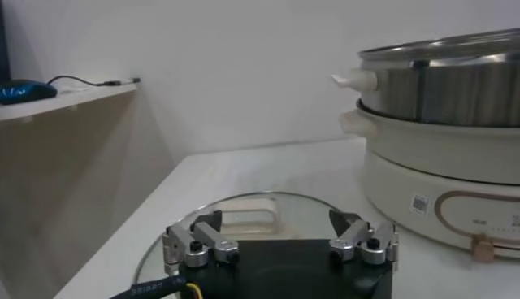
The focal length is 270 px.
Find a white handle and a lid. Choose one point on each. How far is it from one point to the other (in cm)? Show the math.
White handle: pixel (356, 124), depth ≈ 35.1 cm
Lid: pixel (496, 41), depth ≈ 21.2 cm
Offset across the image ≈ 8.2 cm
Depth offset = 35.1 − 21.2 = 13.9 cm
Total distance = √(offset across the image² + depth offset²) = √(8.2² + 13.9²) = 16.1 cm
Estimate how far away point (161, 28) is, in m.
0.644
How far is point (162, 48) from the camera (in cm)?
65.8
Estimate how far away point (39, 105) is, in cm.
42.8
